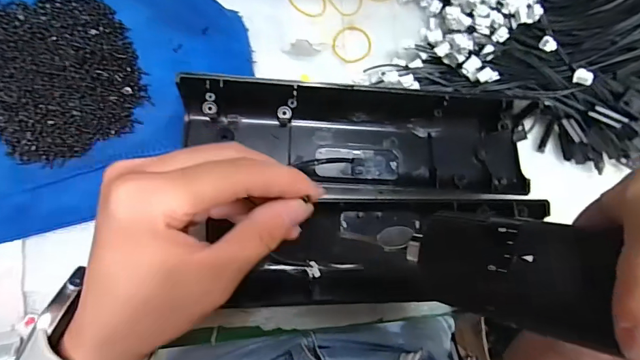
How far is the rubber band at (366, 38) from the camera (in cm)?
30.1
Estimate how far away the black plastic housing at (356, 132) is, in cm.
27.7
